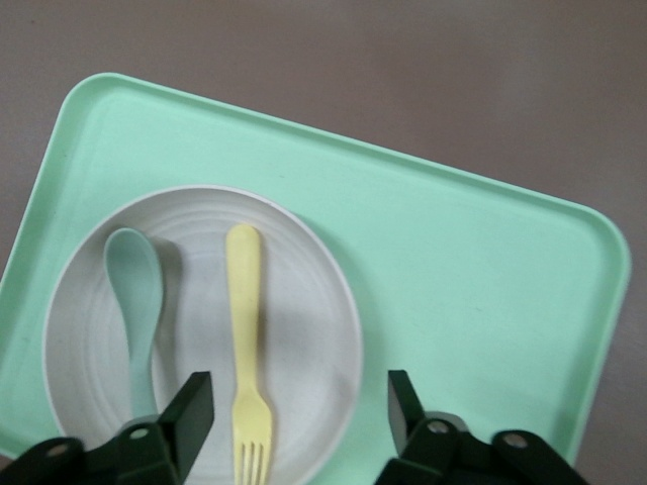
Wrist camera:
1. By how much, and which way, is the fork off to the side of the gripper (centimetres)?
3.6 centimetres left
2. Before approaching the tray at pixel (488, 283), how far must I move horizontally and vertically to be lined up (centimetres)?
11.2 centimetres right; 2.6 centimetres up
3. Robot hand: nearer to the spoon or to the plate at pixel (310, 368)?
The plate
4. Say whether I should move up or down, in my camera's view, to point at the fork.
Down
5. I need the approach-axis distance from the fingertips to the tray. (Unit: centimetres)
8.0 centimetres
